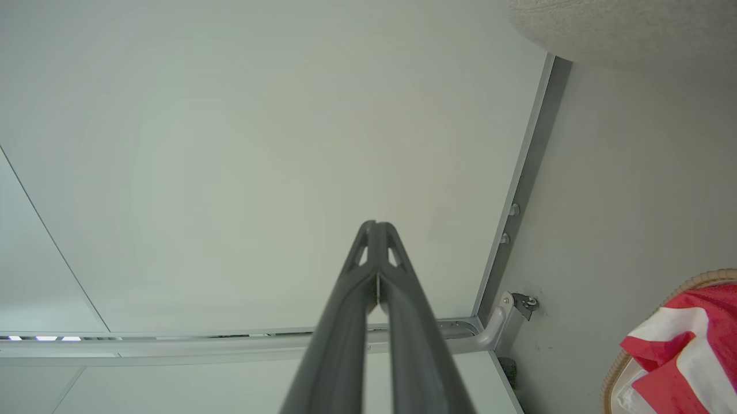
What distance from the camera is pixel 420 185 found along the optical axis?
68.7cm

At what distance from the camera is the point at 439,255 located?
2.611ft

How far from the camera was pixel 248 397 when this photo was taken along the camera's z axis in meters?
0.691

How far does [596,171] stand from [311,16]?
616mm

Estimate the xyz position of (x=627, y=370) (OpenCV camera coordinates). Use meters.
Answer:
(0.324, 0.205, 0.337)

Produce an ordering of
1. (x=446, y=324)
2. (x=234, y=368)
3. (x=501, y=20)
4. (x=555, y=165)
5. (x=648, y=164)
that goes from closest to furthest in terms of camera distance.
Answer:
1. (x=648, y=164)
2. (x=501, y=20)
3. (x=555, y=165)
4. (x=234, y=368)
5. (x=446, y=324)

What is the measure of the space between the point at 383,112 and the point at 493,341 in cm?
68.3

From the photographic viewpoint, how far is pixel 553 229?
661mm

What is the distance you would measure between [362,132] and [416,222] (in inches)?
10.79

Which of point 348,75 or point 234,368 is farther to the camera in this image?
point 234,368

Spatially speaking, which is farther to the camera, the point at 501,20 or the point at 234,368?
the point at 234,368

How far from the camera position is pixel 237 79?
54.4 cm

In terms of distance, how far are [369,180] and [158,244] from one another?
553 mm

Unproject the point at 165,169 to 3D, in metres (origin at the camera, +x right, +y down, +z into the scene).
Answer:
(-0.442, -0.080, 0.609)

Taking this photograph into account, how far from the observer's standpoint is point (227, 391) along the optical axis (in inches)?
27.53

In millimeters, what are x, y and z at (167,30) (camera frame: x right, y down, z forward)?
(-361, -317, 492)

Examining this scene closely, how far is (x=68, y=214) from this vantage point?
62.9 cm

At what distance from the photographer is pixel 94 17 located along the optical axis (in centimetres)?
46.7

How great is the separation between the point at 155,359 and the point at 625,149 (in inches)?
47.17

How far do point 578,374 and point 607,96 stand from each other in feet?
1.864

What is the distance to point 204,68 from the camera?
20.76 inches

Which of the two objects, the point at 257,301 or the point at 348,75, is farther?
the point at 257,301

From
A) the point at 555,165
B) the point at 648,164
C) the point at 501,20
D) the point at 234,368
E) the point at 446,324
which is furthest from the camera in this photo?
the point at 446,324
